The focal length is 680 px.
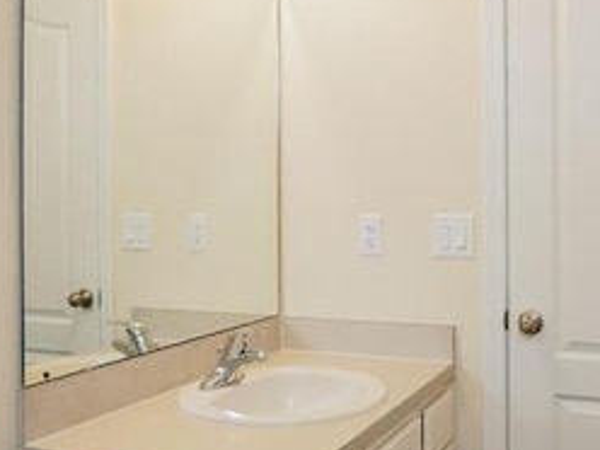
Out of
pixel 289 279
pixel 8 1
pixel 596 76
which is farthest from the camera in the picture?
pixel 289 279

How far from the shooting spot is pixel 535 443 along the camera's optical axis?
177 centimetres

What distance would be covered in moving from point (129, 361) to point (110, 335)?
8 cm

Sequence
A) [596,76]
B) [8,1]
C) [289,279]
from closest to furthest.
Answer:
1. [8,1]
2. [596,76]
3. [289,279]

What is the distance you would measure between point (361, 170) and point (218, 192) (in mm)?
415

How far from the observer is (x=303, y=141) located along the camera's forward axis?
2112mm

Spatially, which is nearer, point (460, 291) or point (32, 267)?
point (32, 267)

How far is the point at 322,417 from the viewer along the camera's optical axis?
1.43 m

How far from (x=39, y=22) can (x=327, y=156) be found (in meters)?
0.88

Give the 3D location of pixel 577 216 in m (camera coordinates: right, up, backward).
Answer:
(0.75, 0.02, -1.71)

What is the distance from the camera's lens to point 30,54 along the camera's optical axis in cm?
141

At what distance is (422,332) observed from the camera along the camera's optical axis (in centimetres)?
191

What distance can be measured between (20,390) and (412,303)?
1008 mm

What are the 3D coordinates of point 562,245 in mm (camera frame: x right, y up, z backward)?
(715, -56, -1731)

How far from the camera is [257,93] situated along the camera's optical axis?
2069mm

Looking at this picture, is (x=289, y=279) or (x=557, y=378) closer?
(x=557, y=378)

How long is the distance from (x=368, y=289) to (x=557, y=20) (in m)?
0.93

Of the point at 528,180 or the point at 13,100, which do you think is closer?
the point at 13,100

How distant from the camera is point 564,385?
1733mm

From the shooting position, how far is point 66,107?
4.94 ft

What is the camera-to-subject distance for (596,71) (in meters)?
1.68

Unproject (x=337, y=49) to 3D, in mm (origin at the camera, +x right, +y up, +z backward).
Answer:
(128, 527, -2051)

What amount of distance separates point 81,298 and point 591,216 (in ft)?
4.07
